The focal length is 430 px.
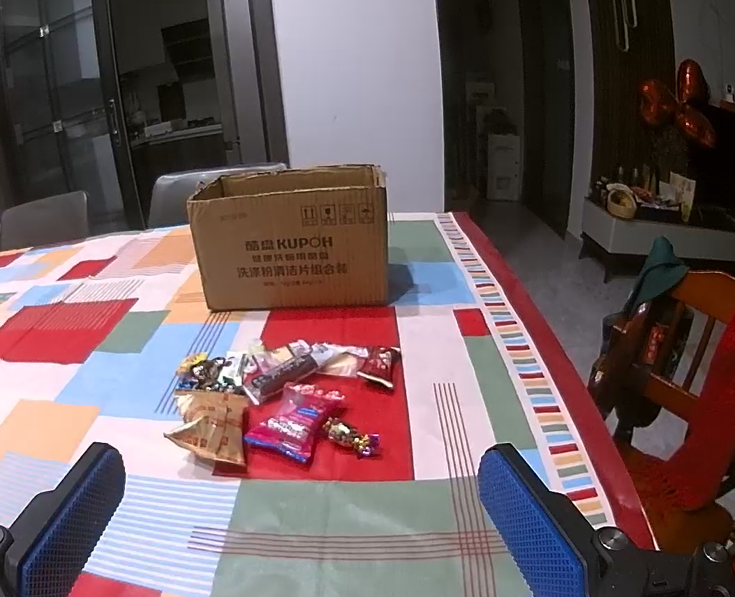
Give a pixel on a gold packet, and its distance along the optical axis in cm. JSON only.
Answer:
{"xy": [212, 429], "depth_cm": 30.6}

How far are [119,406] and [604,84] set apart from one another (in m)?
2.77

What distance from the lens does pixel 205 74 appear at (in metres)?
3.42

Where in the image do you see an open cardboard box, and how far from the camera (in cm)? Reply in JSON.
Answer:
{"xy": [292, 241], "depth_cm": 48.9}

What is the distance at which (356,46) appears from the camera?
1378mm

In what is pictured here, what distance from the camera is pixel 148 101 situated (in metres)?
3.49

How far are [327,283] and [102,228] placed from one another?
1.79 metres

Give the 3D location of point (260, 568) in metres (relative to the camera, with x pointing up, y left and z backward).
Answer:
(-0.175, 0.064, -0.233)

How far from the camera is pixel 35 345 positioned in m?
0.46

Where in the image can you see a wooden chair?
(724,293)

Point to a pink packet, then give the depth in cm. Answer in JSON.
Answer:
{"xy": [289, 429], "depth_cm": 32.5}

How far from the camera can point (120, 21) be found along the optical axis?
283.6 cm

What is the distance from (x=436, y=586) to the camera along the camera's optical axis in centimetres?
22.3

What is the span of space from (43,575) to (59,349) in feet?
1.74

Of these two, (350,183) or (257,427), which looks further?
(350,183)

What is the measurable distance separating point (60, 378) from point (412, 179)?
4.752ft

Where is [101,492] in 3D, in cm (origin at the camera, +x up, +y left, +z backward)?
(-4.7, 6.2, -8.0)

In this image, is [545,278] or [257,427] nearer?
[257,427]

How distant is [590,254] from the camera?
2.51 m

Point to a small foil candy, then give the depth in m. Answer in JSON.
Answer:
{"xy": [355, 436], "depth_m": 0.323}

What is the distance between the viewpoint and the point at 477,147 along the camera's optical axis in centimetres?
357.9

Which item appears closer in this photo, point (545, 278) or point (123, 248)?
point (123, 248)
